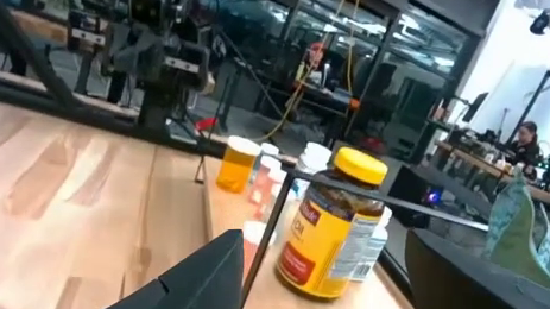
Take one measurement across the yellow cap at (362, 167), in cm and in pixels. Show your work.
True size: about 4.5 cm
Edges: (336, 154), (384, 178)
Size in pixels = sqrt((384 - 336)^2 + (178 - 154)^2) = 54 px
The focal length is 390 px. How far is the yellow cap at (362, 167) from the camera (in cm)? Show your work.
Distance = focal length * true size / size in pixels = 390 * 4.5 / 54 = 32.5 cm
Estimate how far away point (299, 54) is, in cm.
442.5
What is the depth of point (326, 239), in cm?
32.8
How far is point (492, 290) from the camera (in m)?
0.07
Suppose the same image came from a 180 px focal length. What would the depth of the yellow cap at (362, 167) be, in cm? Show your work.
Distance = focal length * true size / size in pixels = 180 * 4.5 / 54 = 15.0 cm
